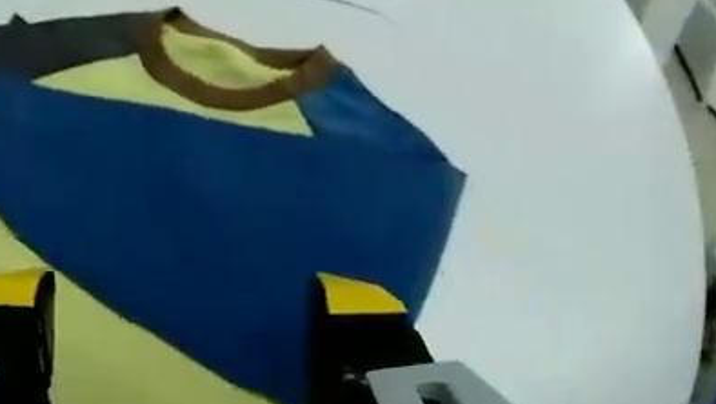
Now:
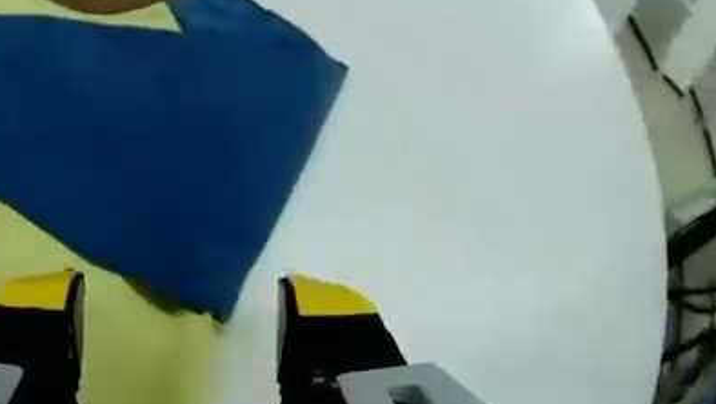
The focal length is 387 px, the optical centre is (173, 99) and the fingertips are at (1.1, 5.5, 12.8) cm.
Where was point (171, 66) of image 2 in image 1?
[305, 177]
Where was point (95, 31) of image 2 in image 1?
[222, 131]
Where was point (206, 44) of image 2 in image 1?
[341, 154]
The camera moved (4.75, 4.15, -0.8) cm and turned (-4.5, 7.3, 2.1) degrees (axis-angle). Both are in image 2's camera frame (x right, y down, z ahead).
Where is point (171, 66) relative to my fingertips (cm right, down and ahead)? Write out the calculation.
Same point in image 1: (305, 177)
Lens distortion: too large to triangulate
Estimated depth ≈ 20.7 cm
Right of the camera = (x - centre x) × depth / focal length = (171 - 173) × 20.7 / 387 = -0.1 cm
Down from the camera = (y - centre y) × depth / focal length = (66 - 99) × 20.7 / 387 = -1.8 cm
From the fingertips = (right, down, depth) - fingertips = (-0.1, -1.8, 20.7) - (1.1, 5.5, 12.8) = (-1.2, -7.3, 7.9) cm
Between the fingers? no
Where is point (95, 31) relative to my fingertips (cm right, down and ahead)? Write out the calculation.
Same point in image 1: (222, 131)
Lens distortion: small
Without the rotation = (222, 131) rotated by (4.5, -7.3, -2.1) degrees = (173, 99)
Parallax in x = 173 - 95 = 78 px
Pixels from centre = 173 - 173 = 0 px
Depth = (focal length × move right - pixels from centre × move ahead) / parallax = (387 × 4.75 - 0 × (-0.8)) / 78 = (1838.25 - 0) / 78 = 1838.25 / 78 = 23.6 cm
Right of the camera ≈ -4.9 cm
Down from the camera ≈ -4.2 cm
From the fingertips = (right, down, depth) - fingertips = (-4.9, -4.2, 23.6) - (1.1, 5.5, 12.8) = (-6.0, -9.7, 10.8) cm
Between the fingers? no
